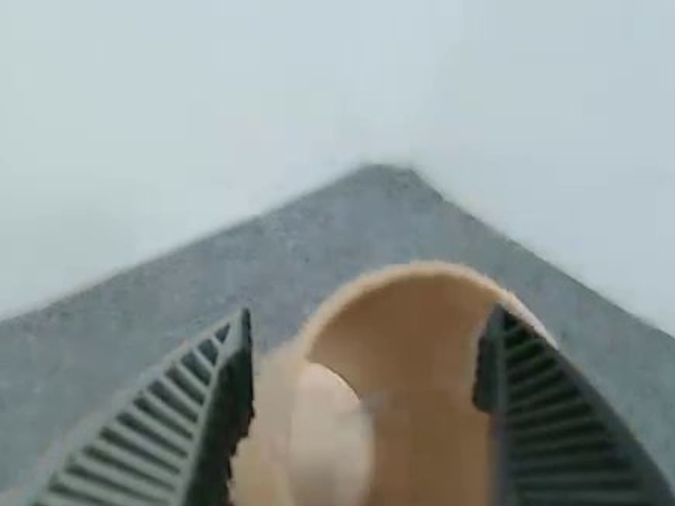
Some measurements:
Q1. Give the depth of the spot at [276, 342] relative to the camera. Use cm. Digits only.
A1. 48.0

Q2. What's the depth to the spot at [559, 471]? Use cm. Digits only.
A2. 9.2

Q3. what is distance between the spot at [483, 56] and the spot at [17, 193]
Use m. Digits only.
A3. 0.382

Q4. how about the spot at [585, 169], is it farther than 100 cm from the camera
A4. no

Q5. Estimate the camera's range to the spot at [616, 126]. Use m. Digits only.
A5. 0.537

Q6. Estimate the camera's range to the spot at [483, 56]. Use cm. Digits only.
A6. 58.7

